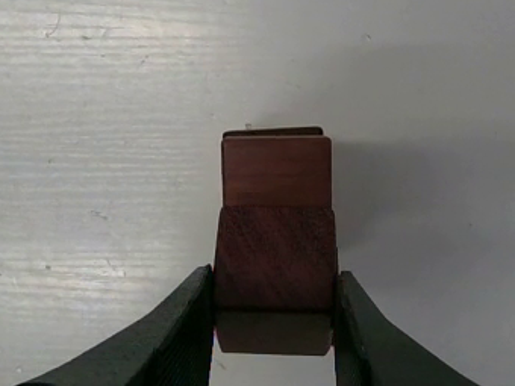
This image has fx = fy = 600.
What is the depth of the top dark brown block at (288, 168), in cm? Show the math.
Physical size: about 2.9 cm
Opposite edges: (221, 168), (330, 168)
Size in pixels = 330 - 221 = 109 px
Distance from the camera = focal length * physical size / size in pixels = 600 * 2.9 / 109 = 16.0 cm
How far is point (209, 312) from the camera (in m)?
0.135
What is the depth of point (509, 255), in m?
0.276
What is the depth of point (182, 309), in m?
0.112
